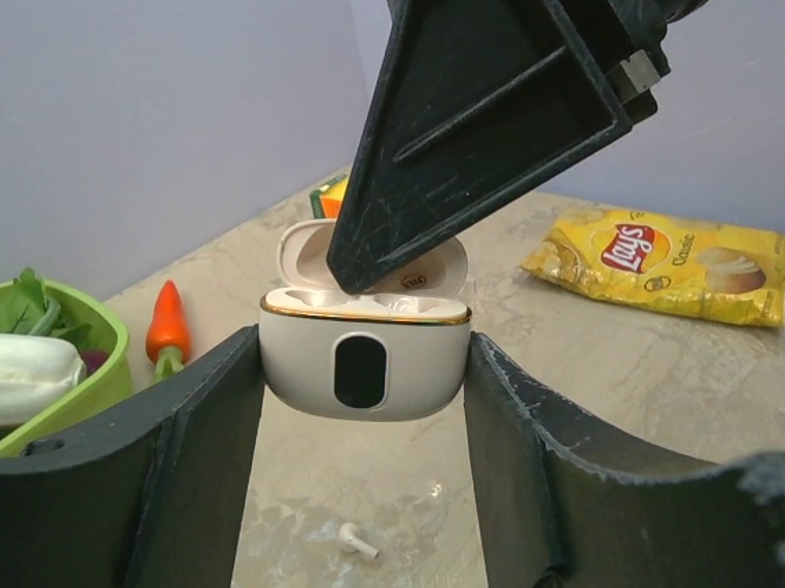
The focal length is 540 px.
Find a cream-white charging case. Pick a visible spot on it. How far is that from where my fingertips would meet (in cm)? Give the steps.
Where the fingertips would meet: pixel (363, 349), depth ≈ 14.8 cm
Cream-white charging case: pixel (377, 356), depth ≈ 12.8 cm
Ahead = object depth - fingertip depth = 12.8 - 14.8 = -2.0 cm
Right of the fingertips ≈ 0.4 cm
Down from the fingertips ≈ -0.2 cm
Distance = sqrt(ahead^2 + right^2 + down^2) = sqrt((-2.0)^2 + 0.4^2 + (-0.2)^2) = 2.0 cm
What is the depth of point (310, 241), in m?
0.15
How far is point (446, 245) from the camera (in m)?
0.15
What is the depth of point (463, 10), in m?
0.13
